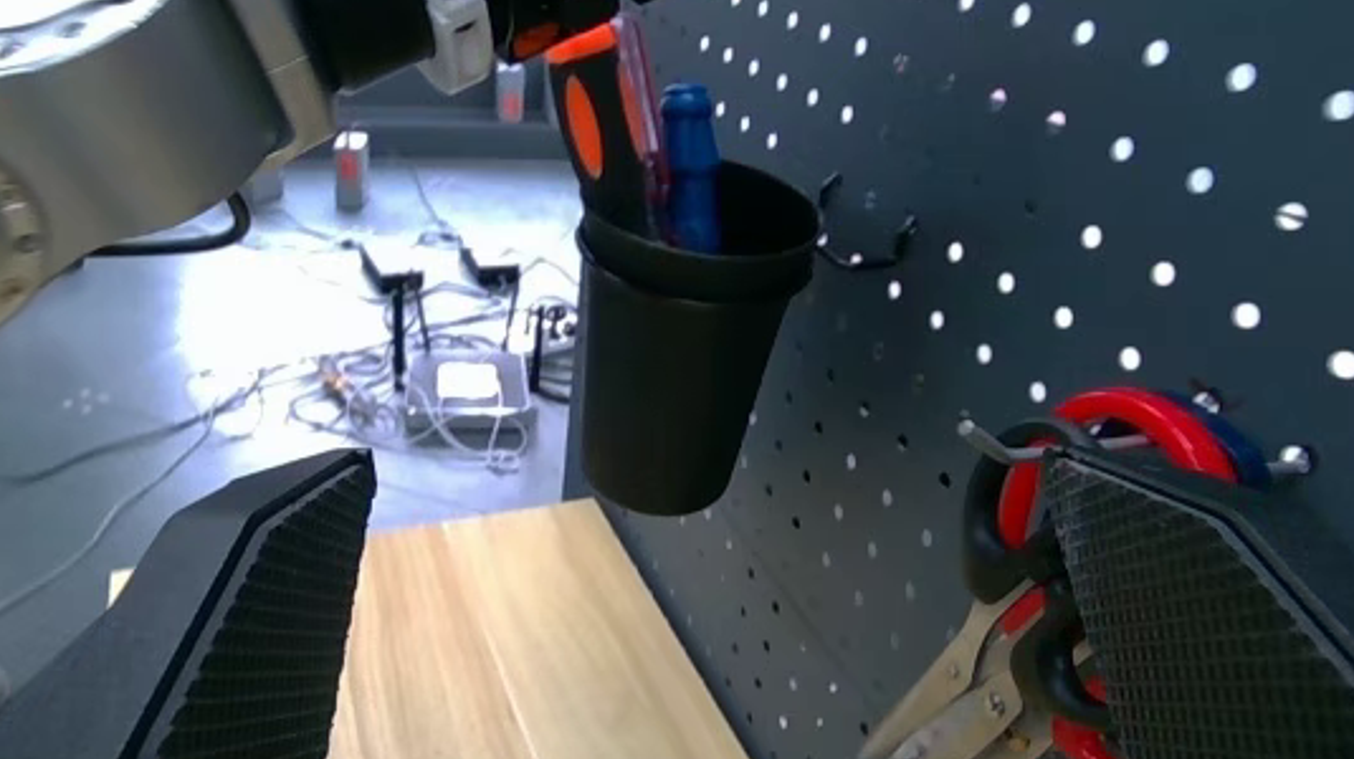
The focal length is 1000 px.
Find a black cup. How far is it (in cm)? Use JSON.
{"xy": [661, 297], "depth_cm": 29.2}
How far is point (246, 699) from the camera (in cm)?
7.1
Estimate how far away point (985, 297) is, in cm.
28.6
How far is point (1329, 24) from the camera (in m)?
0.19
